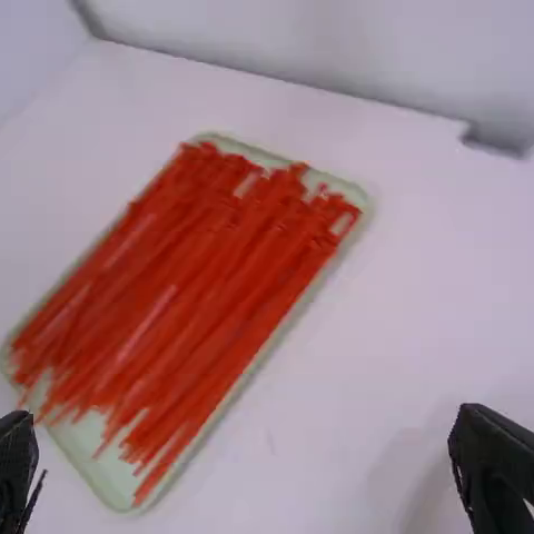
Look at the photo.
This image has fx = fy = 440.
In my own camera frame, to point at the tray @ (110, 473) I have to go down.
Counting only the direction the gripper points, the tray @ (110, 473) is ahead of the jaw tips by 194 mm.
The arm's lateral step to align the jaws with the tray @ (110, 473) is 118 mm to the left.
